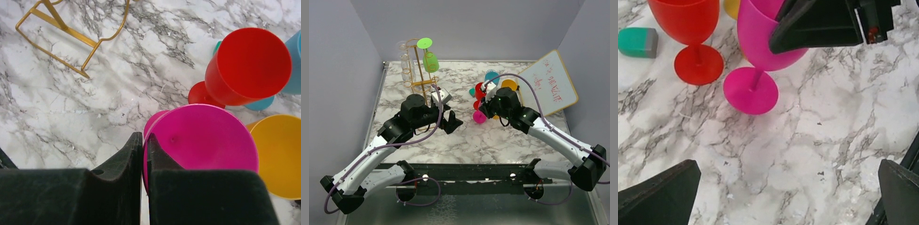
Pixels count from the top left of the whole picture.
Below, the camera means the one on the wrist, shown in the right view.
Q: Looking at the gripper, is the teal eraser at (636, 42) off to its left or its right? Answer in a sentence.
A: To line up with the teal eraser at (636, 42), the gripper must shift left.
Q: find the forward offset of the teal eraser at (636, 42) from the fingertips along the tool axis
Report lengths in mm. Answer in a sentence.
A: The approach depth from the fingertips to the teal eraser at (636, 42) is about 309 mm.
